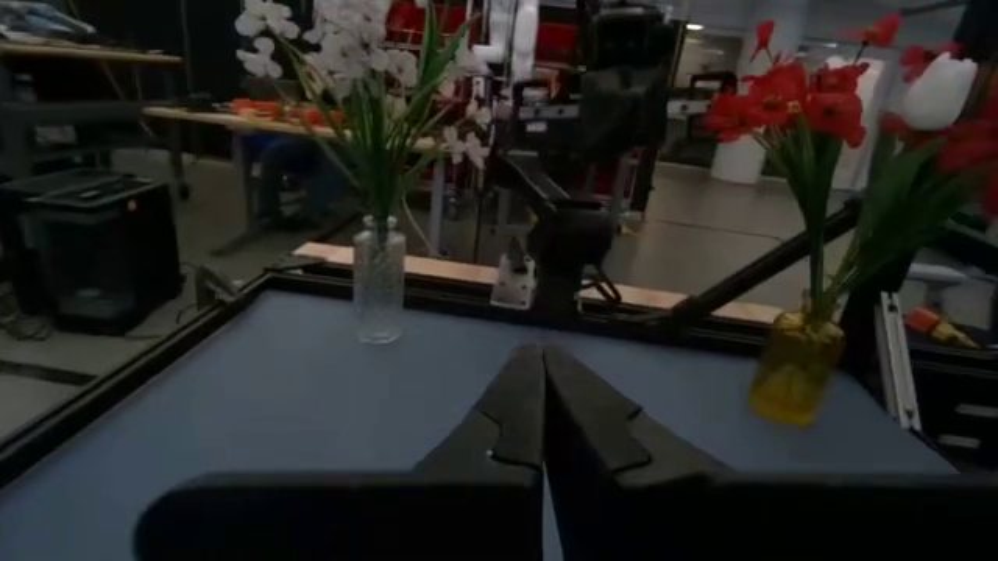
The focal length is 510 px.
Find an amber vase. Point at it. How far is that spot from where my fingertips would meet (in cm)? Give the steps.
Where the fingertips would meet: pixel (549, 373), depth ≈ 11.0 cm
Amber vase: pixel (805, 343), depth ≈ 46.7 cm
Forward = object depth − fingertip depth = 46.7 − 11.0 = 35.7 cm
Right of the fingertips ≈ 27.2 cm
Down from the fingertips ≈ 3.6 cm
Distance = √(forward² + right² + down²) = √(35.7² + 27.2² + 3.6²) = 45.0 cm
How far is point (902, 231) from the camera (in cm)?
40.6
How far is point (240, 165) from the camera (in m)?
3.129
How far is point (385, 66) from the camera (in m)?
0.415
